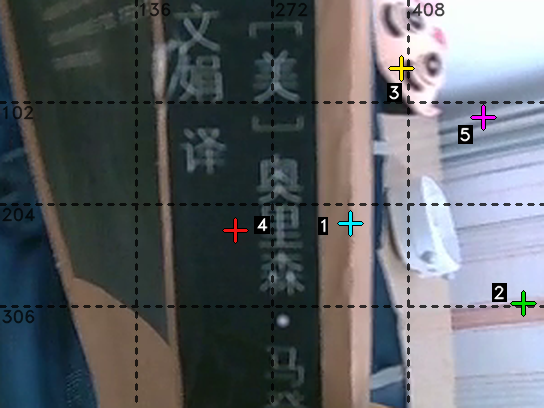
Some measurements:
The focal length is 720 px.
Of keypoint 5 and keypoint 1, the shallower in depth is keypoint 1.
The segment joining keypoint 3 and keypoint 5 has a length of 41 cm.
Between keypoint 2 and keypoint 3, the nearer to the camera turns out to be keypoint 3.
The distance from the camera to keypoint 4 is 5 cm.
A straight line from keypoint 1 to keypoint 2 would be 86 cm long.
